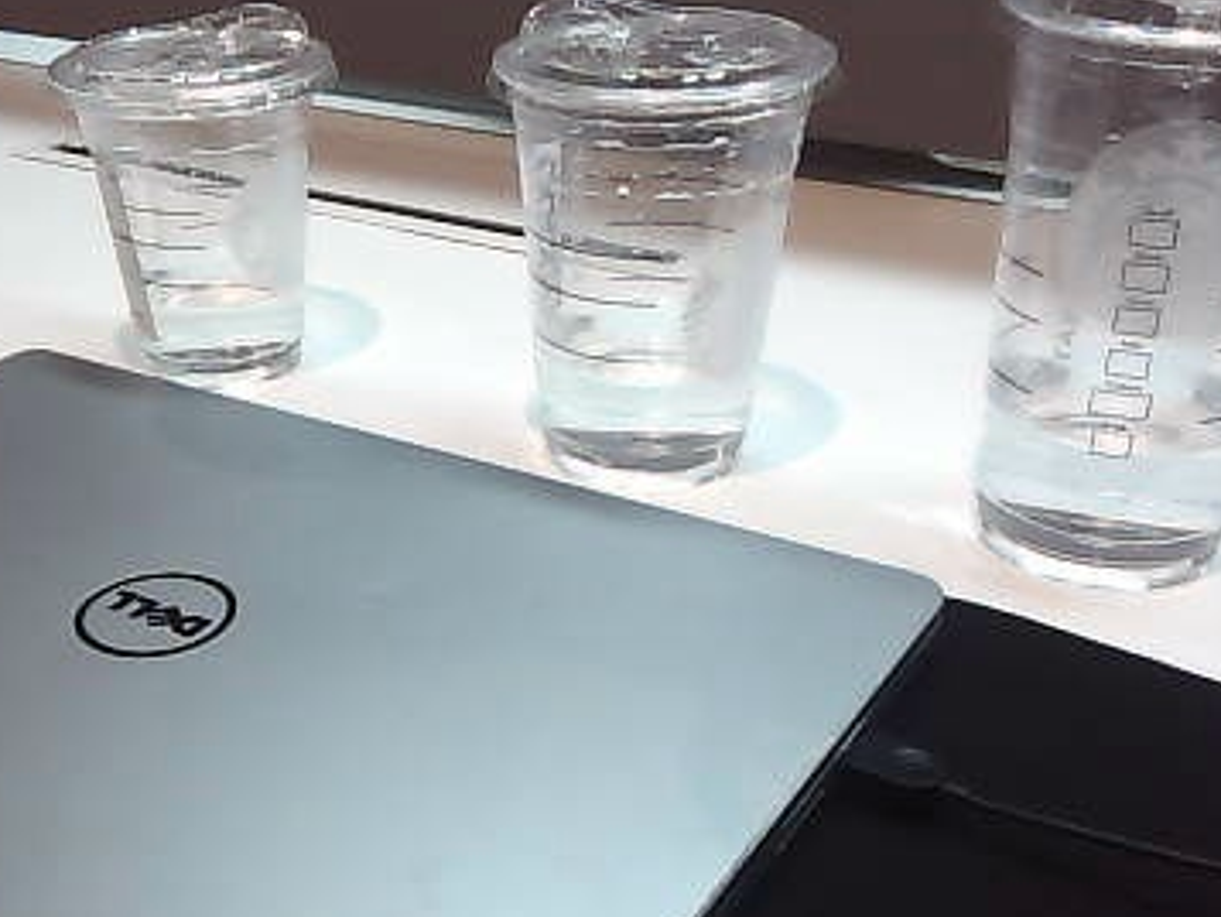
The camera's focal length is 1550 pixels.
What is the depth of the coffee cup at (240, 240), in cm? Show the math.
True span ≈ 12.3 cm
Edges: (176, 20), (279, 371)
Span in the image = √((279 − 176)² + (371 − 20)²) = 366 px
Depth = focal length × true span ÷ span in the image = 1550 × 12.3 ÷ 366 = 52.1 cm
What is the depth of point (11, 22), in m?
0.96
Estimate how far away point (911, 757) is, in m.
0.34
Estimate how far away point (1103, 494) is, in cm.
40.3
